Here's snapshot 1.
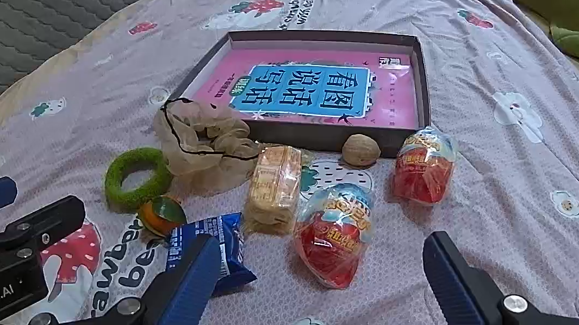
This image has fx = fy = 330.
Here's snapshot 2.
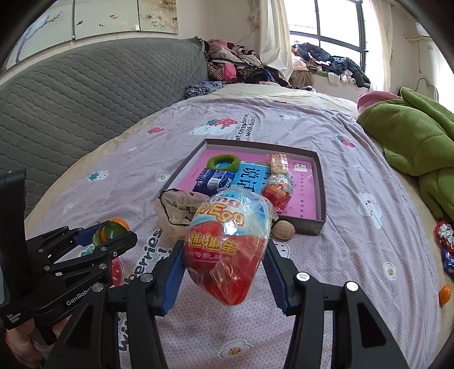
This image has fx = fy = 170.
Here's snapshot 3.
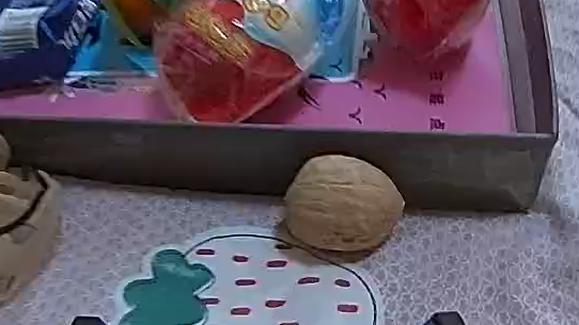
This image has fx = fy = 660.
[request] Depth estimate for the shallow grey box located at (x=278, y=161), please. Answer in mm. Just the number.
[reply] 206
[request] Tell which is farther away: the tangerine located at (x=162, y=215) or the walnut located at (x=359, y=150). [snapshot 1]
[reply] walnut
